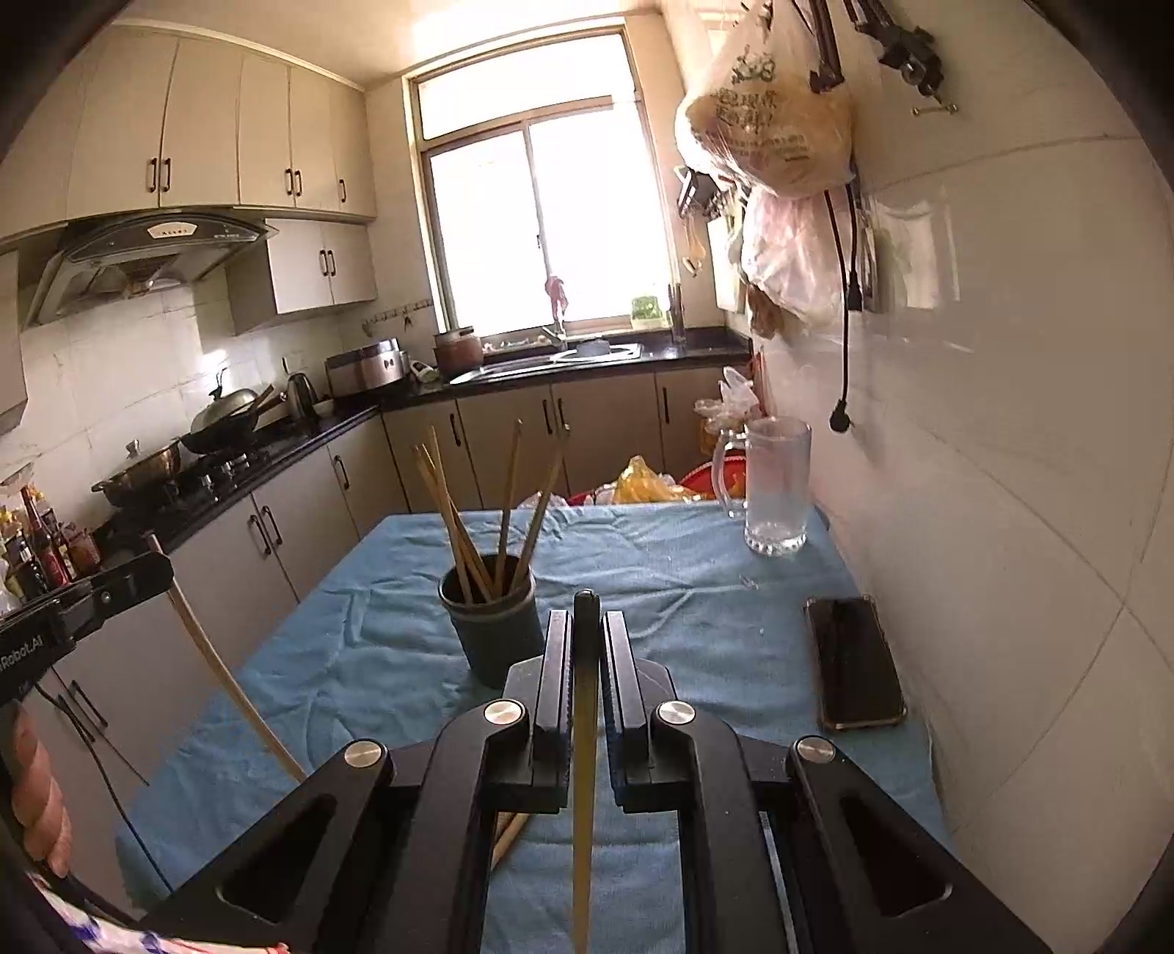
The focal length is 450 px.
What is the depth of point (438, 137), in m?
1.656
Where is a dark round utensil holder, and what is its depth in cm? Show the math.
Pixel: (499, 634)
Edges: (457, 636), (535, 602)
Size in pixels = sqrt((535 - 457)**2 + (636 - 602)**2) = 85 px
True size ~ 7.4 cm
Depth = focal length * true size / size in pixels = 450 * 7.4 / 85 = 39.2 cm
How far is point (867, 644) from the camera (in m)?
0.341
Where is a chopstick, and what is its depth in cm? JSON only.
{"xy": [499, 568], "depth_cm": 40.2}
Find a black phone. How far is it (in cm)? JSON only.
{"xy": [858, 674], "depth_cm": 31.8}
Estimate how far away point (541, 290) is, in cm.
200.2
